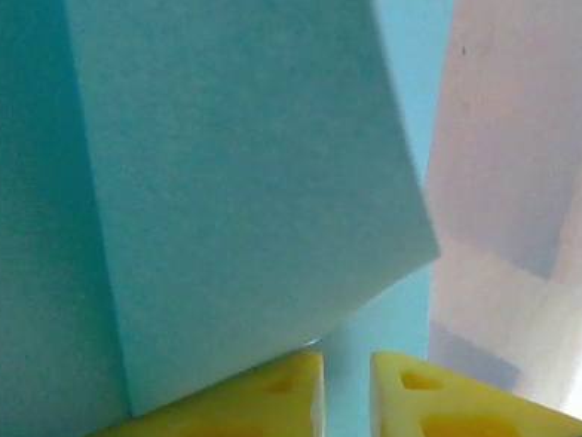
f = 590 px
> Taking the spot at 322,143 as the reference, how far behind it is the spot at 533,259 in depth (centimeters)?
10.3
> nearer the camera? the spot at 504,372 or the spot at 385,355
spot at 385,355
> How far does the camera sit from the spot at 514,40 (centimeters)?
11.3
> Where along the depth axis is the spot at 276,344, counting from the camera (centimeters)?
8.2
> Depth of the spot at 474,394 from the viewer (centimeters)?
7.5
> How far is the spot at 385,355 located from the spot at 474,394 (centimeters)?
1.6
